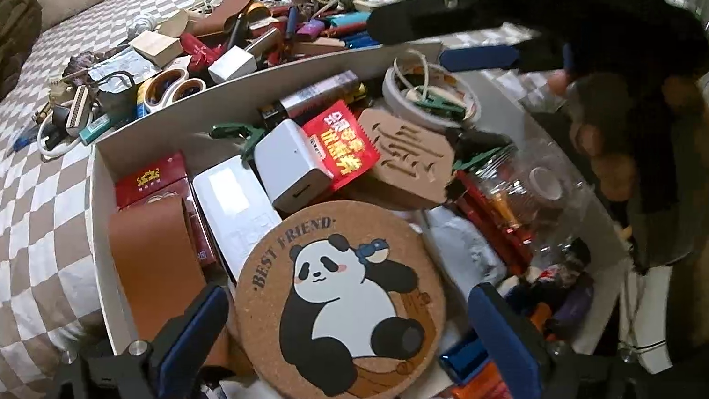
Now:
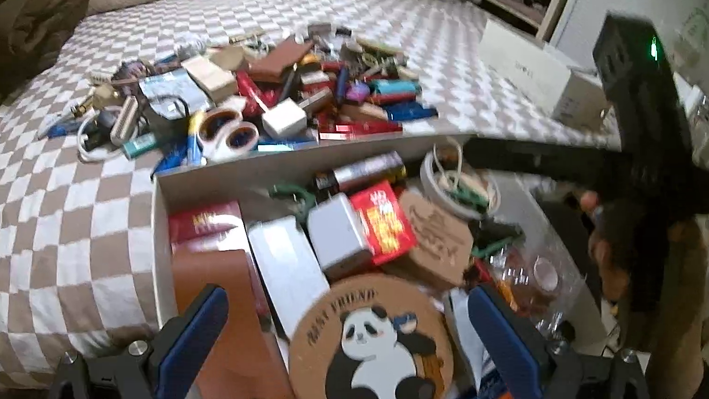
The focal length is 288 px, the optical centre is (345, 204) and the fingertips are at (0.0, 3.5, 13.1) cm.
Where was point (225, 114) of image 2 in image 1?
[170, 74]
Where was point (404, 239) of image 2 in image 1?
[366, 157]
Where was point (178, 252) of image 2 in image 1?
[118, 214]
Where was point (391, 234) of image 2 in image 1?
[351, 154]
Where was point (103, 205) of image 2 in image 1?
[63, 195]
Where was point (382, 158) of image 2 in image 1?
[334, 79]
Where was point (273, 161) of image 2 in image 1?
[211, 99]
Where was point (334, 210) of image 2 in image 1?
[279, 135]
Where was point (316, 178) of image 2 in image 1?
[262, 112]
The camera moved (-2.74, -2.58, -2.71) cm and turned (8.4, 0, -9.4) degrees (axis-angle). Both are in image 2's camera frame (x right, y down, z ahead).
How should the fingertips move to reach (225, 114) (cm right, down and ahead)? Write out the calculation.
Same point in image 1: (170, 74)
Lens distortion: too large to triangulate
Depth ≈ 27.2 cm
Right of the camera ≈ -12.6 cm
Down from the camera ≈ -9.4 cm
From the fingertips = (right, down, depth) - fingertips = (-12.6, -9.4, 27.2) - (0.0, 3.5, 13.1) = (-12.6, -12.9, 14.1) cm
Between the fingers? no
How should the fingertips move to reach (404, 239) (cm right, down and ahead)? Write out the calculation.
Same point in image 1: (366, 157)
Lens distortion: small
Corrected for the turn = (366, 157) rotated by (-8.4, 0, 9.4) degrees = (370, 203)
Disparity in y = 203 - 239 = -36 px
Pixels from centre = 203 - 204 = -1 px
Depth = (focal length · move down - pixels from centre · move ahead) / disparity = (288 · (-2.58) - (-1) · (-2.71)) / (-36) = (-743.04 - 2.71) / (-36) = -745.75 / (-36) = 20.7 cm
Right of the camera = (x - centre x) · depth / focal length = (404 - 345) · 20.7 / 288 = 4.2 cm
Down from the camera = (y - centre y) · depth / focal length = (239 - 204) · 20.7 / 288 = 2.5 cm
From the fingertips = (right, down, depth) - fingertips = (4.2, 2.5, 20.7) - (0.0, 3.5, 13.1) = (4.2, -1.0, 7.6) cm
Between the fingers? no
